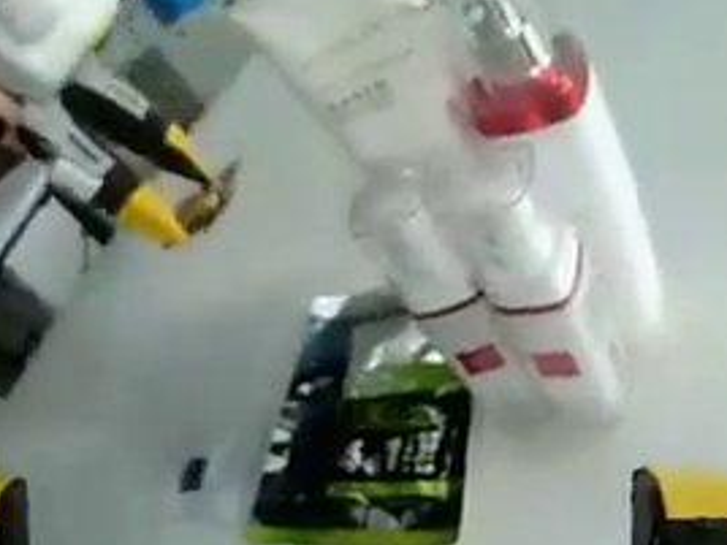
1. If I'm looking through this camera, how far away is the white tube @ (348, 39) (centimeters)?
17.3
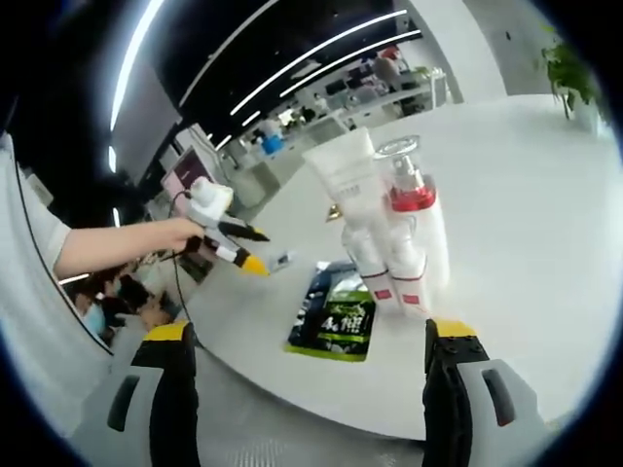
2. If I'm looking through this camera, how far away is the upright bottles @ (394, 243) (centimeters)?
13.8
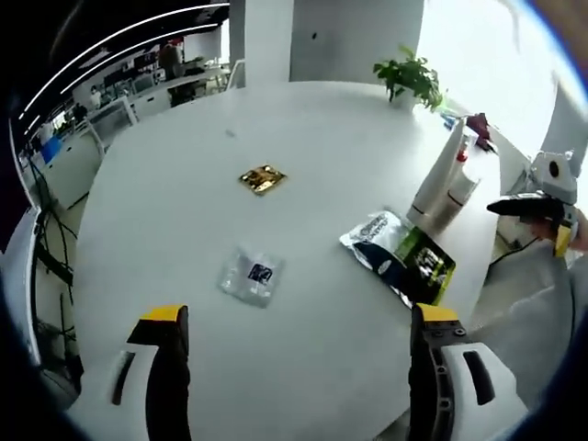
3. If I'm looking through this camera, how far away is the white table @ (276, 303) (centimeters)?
19.2
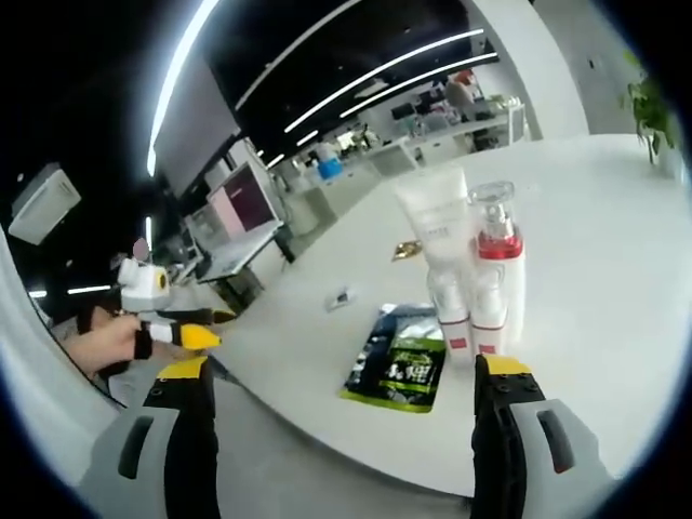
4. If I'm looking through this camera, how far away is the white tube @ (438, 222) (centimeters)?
17.3
